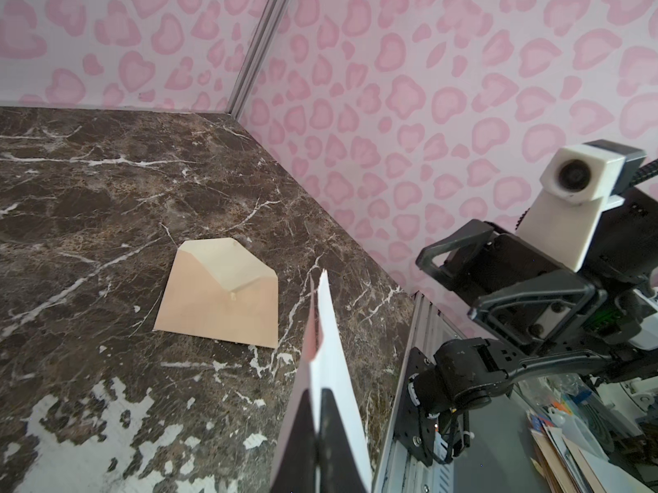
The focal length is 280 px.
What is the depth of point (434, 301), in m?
0.77
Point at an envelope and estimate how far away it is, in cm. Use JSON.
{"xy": [220, 291], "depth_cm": 38.4}
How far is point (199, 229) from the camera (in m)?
0.46
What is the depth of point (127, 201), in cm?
41.0
